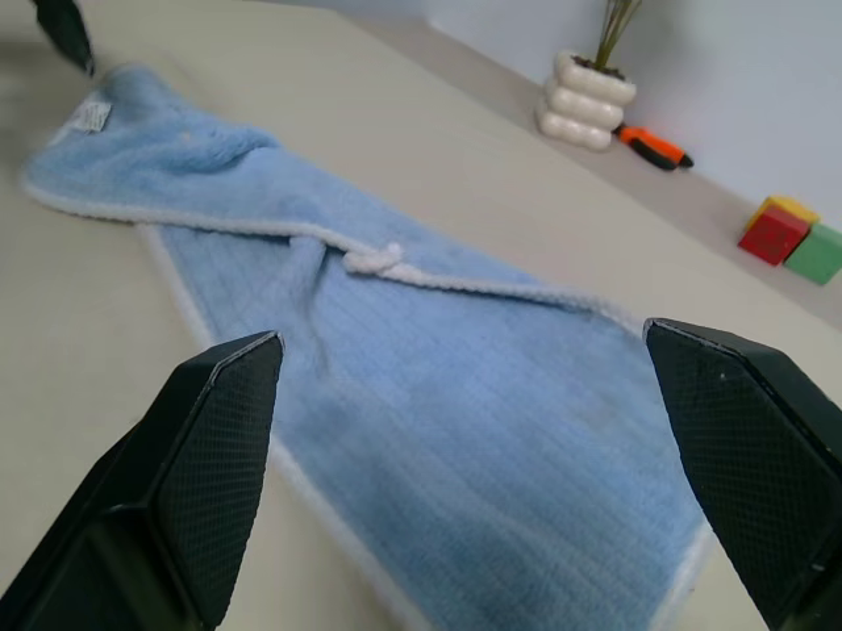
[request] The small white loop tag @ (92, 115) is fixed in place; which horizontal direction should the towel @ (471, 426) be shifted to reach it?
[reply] left
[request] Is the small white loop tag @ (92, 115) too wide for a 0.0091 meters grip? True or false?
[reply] true
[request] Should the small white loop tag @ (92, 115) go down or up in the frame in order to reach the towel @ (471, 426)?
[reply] down
